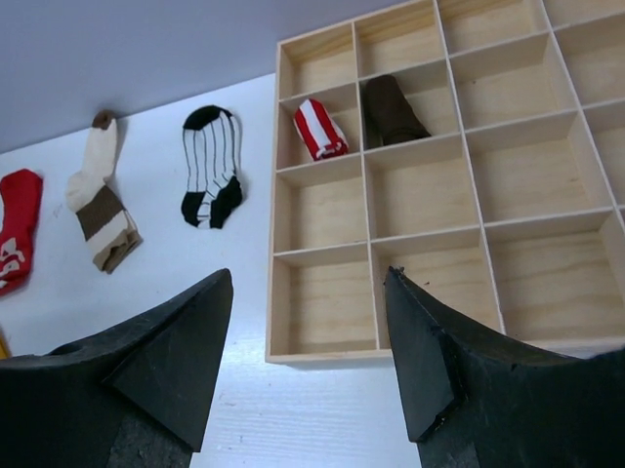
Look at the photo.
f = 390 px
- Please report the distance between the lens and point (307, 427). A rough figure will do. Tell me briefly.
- 39 cm.
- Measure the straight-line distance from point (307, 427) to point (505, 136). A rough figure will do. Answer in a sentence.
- The distance is about 37 cm.
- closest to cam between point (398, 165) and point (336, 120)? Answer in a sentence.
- The nearer one is point (398, 165).
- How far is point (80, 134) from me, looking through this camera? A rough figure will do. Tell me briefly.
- 72 cm or so.
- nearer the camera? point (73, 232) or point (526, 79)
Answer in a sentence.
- The closer one is point (526, 79).
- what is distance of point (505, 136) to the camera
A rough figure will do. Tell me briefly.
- 41 cm.
